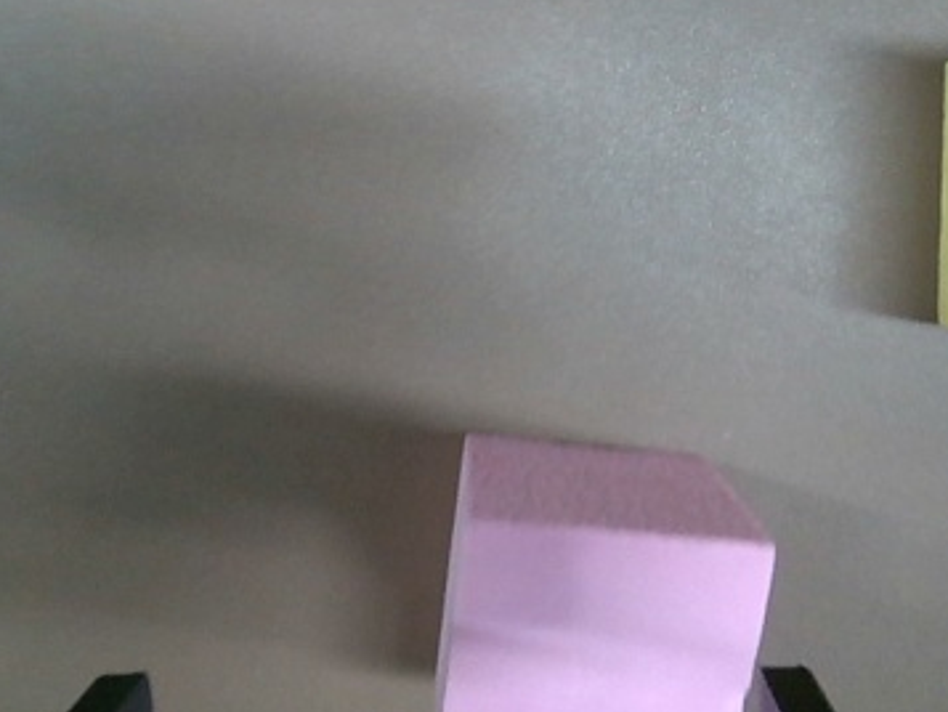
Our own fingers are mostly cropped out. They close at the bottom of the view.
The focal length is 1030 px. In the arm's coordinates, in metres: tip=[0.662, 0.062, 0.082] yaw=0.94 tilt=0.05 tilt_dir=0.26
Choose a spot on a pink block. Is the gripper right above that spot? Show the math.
Pink block: at (601, 636)
Going straight down, the gripper lands at: (462, 600)
Gap right in the image: about 0.027 m
Gap up in the image: about -0.008 m
Image right, in the arm's axes = (cos(yaw), sin(yaw)) = (cos(0.94), sin(0.94)) = (0.590, 0.808)
Image up, in the arm's axes = (-sin(yaw), cos(yaw)) = (-0.808, 0.590)
Move = gap right * image right + gap up * image up = 0.027 * (0.590, 0.808) + (-0.008) * (-0.808, 0.590) = (0.022, 0.017) m
Target = tip + move = (0.662, 0.062) + (0.022, 0.017) = (0.684, 0.079) m
Length of the move = sqrt(0.022^2 + 0.017^2) = 0.028 m
Lined up (within 0.02 m)? 0.028 >= 0.02, so no
